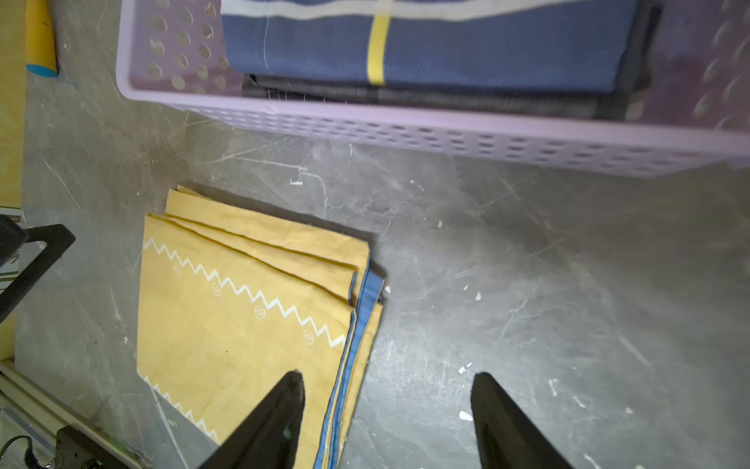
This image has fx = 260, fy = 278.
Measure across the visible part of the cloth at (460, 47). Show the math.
Actual span ~ 22.0 cm
Edge pixels: (226, 47), (626, 47)
Apparent span = 626 - 226 = 400 px
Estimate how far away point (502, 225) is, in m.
0.18
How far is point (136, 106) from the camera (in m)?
0.31
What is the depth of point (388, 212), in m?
0.20
